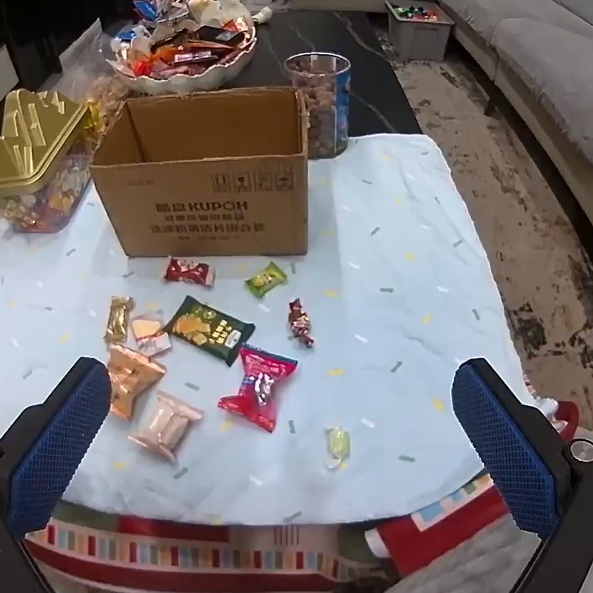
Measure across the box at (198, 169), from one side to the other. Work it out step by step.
Real size: about 20.4 cm
Opposite edges: (198, 93), (200, 255)
Size in the image = sqrt((200 - 198)^2 + (255 - 93)^2) = 162 px
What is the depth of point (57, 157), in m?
0.532
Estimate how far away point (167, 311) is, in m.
0.462
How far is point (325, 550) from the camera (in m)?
0.374
